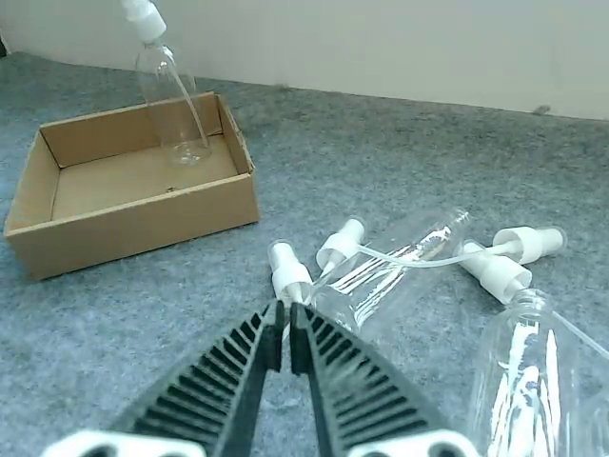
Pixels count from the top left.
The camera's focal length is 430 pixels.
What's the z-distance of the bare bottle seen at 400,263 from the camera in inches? about 10.8 inches
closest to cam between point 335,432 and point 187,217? point 335,432
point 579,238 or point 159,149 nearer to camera point 579,238
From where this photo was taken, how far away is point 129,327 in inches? about 9.9 inches
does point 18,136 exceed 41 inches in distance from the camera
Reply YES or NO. NO
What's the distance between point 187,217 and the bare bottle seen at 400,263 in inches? about 5.7 inches
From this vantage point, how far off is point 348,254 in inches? about 10.3 inches
